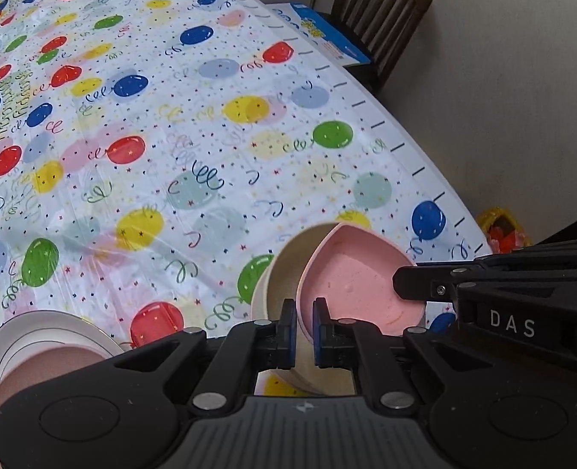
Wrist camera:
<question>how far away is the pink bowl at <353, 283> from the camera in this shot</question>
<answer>~19.0 centimeters.</answer>
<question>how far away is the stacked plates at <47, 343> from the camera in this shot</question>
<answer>~19.9 centimeters.</answer>
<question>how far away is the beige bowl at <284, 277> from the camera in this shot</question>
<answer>~18.6 centimeters.</answer>
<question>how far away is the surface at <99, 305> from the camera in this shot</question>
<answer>~24.1 centimeters.</answer>
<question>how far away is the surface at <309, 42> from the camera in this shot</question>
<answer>~41.5 centimeters.</answer>
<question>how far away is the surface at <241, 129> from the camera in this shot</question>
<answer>~33.3 centimeters.</answer>
